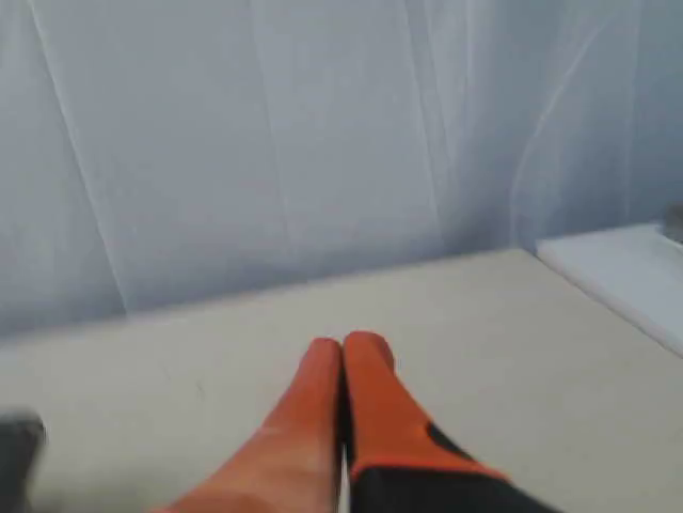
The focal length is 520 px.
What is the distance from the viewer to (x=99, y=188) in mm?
681

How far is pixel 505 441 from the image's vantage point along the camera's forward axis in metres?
0.41

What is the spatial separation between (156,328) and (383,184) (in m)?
0.36

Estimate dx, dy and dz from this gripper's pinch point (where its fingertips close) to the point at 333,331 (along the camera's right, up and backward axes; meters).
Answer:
(-0.009, -0.075, -0.473)

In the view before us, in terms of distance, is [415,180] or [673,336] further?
[415,180]

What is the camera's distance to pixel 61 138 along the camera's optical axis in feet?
2.13

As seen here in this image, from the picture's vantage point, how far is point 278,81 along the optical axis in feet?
2.23

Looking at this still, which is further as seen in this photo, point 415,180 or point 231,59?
point 415,180

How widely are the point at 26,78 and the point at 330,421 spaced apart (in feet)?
2.24

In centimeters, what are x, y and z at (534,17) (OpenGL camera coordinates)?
(26.2, 29.3, -71.6)

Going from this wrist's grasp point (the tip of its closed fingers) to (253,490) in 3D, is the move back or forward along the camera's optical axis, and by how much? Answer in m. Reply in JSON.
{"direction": "back", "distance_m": 0.056}

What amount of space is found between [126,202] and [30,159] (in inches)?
4.69

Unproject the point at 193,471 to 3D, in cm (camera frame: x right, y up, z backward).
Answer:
(-11.7, -18.9, -42.4)

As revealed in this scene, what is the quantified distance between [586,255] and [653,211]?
0.27 meters

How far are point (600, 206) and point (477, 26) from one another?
36.0cm

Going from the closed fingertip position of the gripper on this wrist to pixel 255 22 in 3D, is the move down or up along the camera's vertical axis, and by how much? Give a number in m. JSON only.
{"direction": "up", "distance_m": 0.294}

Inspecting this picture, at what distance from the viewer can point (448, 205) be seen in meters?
0.80

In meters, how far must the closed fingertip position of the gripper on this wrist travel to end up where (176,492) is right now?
0.35

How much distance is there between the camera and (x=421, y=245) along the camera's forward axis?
809 mm

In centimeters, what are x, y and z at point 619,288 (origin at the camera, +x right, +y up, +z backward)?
(31.8, -6.0, -60.4)

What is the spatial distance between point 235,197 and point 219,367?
256mm

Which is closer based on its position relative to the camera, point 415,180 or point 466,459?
point 466,459

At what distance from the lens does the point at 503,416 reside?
0.44 m

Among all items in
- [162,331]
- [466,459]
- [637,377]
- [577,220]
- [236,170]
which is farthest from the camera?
[577,220]

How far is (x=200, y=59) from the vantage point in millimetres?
651

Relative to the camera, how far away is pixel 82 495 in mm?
415

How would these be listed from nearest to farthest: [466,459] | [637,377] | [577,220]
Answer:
[466,459] → [637,377] → [577,220]
